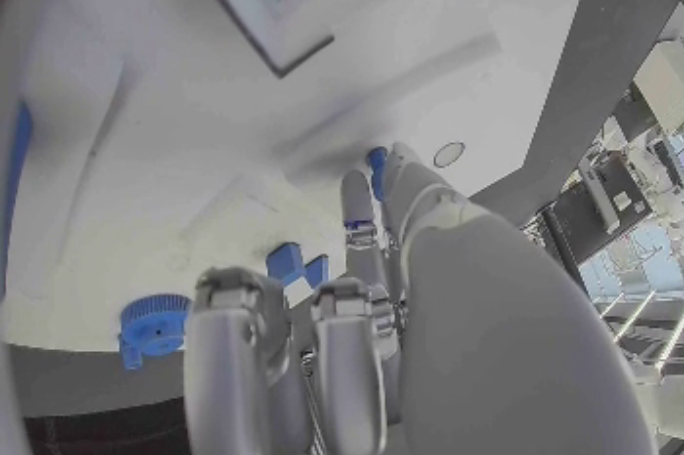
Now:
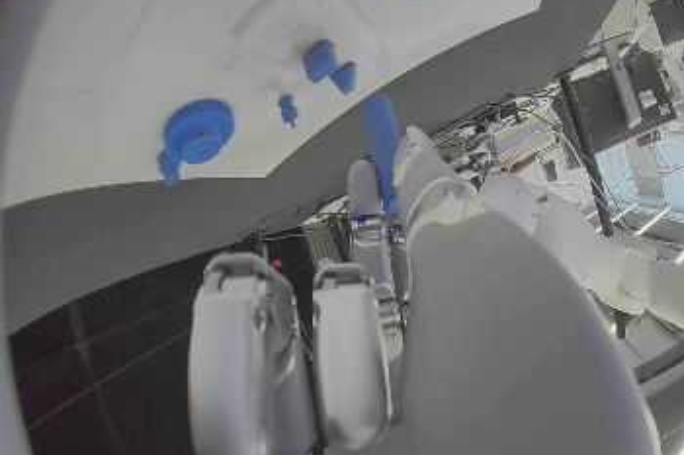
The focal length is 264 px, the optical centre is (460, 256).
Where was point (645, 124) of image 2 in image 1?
[624, 225]
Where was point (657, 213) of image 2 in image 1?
[644, 299]
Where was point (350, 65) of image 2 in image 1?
[322, 257]
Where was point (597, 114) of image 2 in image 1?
[575, 225]
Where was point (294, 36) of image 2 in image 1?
[252, 242]
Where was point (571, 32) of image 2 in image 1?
[552, 173]
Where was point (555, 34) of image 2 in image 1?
[538, 179]
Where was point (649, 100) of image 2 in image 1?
[624, 202]
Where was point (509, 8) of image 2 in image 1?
[492, 173]
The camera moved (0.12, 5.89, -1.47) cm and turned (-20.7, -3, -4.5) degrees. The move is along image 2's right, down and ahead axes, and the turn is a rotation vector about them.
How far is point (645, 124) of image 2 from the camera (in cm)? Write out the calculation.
In image 1: (624, 225)
Lens distortion: too large to triangulate
Depth ≈ 101.2 cm
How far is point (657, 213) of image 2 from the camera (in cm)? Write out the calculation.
In image 1: (644, 299)
Lens distortion: too large to triangulate
Depth ≈ 369.7 cm
